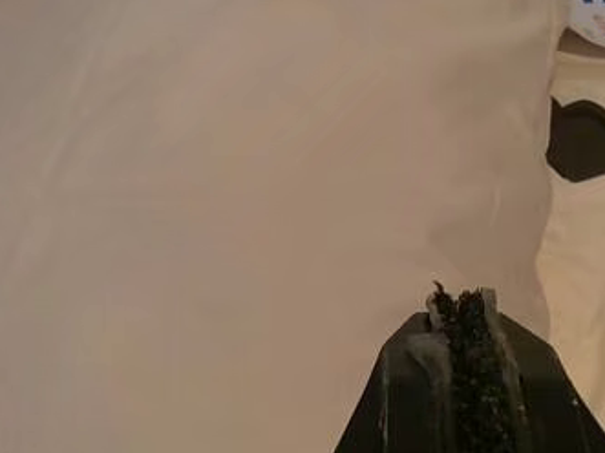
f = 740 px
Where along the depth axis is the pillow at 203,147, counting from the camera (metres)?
The depth is 0.322 m.

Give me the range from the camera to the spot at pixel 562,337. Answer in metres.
It's roughly 0.390 m from the lens.

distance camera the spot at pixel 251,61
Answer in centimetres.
35.2 cm or so.

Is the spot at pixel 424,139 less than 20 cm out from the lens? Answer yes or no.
no

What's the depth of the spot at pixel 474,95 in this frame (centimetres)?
About 34.7 cm from the camera.

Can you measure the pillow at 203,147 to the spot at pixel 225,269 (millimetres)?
It comes to 63 mm.

